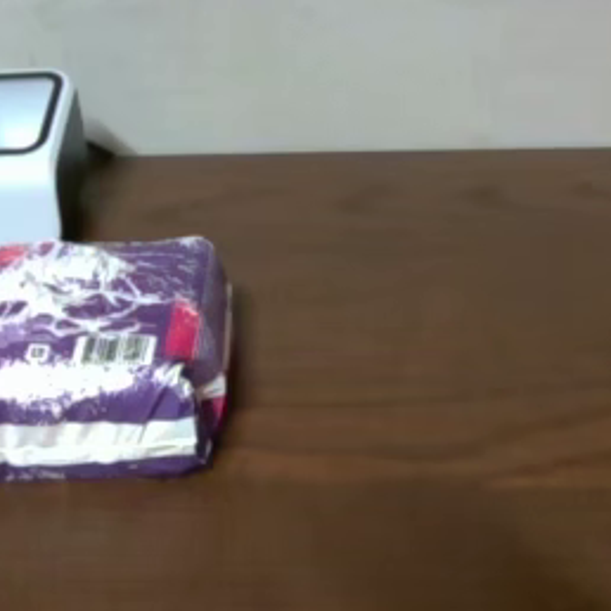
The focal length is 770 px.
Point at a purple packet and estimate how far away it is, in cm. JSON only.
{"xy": [60, 387], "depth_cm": 30.0}
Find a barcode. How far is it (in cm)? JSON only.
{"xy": [103, 351], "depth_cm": 30.9}
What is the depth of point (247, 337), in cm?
41.1
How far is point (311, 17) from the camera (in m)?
0.561
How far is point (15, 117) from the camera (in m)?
0.505
